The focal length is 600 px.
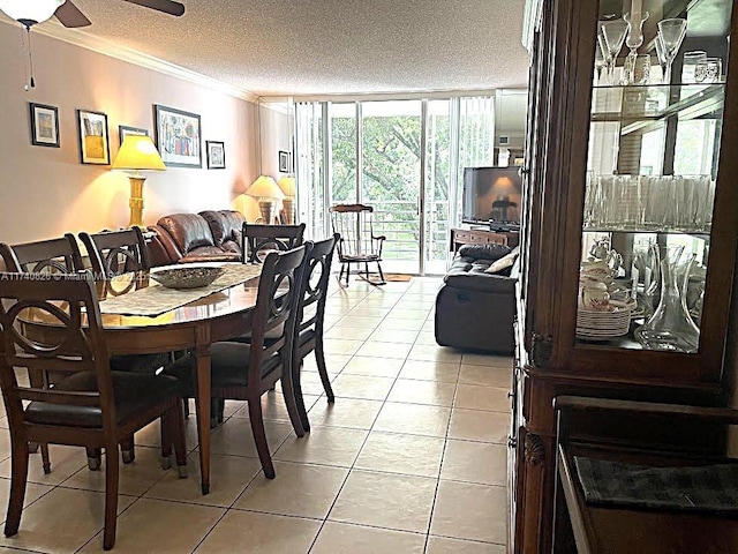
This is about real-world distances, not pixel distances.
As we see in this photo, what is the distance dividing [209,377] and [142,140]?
339cm

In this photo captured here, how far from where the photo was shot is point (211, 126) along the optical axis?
277 inches

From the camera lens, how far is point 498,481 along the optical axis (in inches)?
99.6

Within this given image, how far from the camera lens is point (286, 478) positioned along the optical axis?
257 cm

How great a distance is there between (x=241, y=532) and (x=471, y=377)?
202cm

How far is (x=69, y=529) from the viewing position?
2.19 metres

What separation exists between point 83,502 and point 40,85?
338 cm

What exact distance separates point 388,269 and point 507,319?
417cm

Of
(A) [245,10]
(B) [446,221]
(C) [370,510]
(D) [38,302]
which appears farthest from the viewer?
(B) [446,221]

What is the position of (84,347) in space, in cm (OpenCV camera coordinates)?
(-95, 24, 202)

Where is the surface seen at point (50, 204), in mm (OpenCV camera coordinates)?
(-2434, -550, 4617)

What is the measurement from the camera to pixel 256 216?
26.3ft

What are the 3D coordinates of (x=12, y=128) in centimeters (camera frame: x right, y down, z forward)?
(-249, -103, 422)

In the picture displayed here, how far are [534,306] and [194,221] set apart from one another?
16.8 ft

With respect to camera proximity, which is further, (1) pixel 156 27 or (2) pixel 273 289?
(1) pixel 156 27

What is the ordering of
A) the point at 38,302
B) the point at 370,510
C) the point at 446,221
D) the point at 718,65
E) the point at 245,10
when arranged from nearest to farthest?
the point at 718,65, the point at 38,302, the point at 370,510, the point at 245,10, the point at 446,221

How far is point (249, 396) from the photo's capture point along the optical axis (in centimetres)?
255

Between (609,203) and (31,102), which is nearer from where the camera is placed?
(609,203)

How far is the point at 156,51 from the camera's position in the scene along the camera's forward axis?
5438mm

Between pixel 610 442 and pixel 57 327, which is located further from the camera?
pixel 57 327

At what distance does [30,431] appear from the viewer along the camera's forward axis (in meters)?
2.13

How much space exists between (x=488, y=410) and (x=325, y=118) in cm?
577

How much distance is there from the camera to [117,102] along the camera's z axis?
5355 mm
